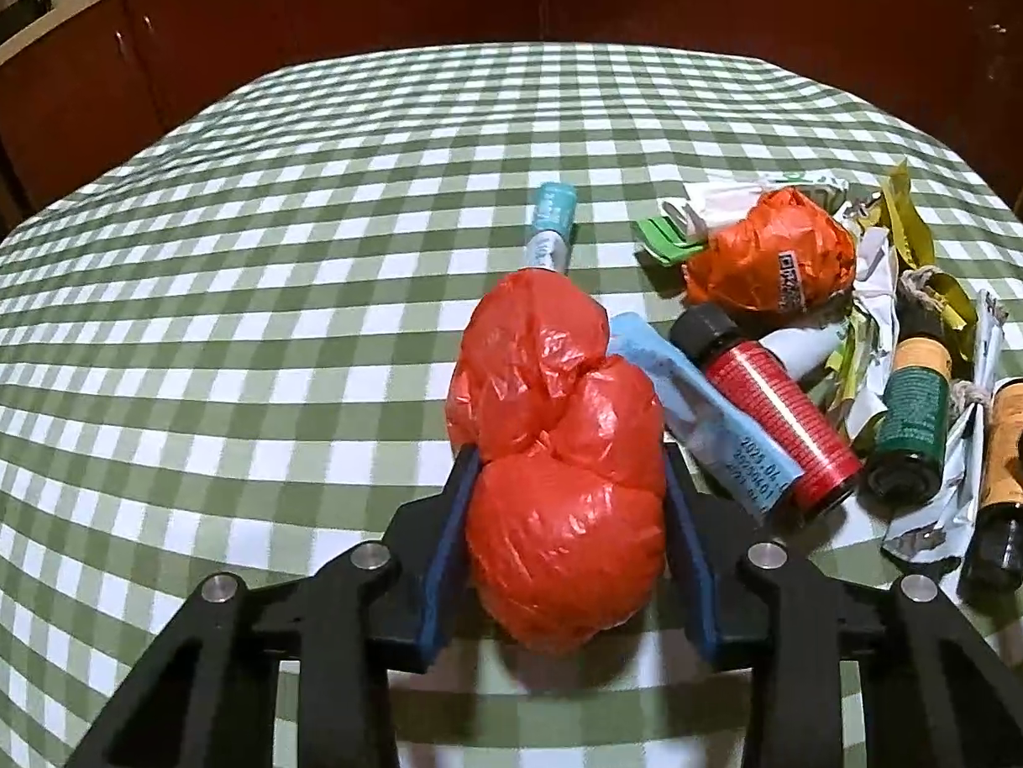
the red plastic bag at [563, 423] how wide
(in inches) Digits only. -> 1.5
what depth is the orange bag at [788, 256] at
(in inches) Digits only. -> 5.9
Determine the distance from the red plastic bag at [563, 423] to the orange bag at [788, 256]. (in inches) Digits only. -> 3.6
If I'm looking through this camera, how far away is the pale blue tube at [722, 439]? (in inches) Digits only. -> 5.1
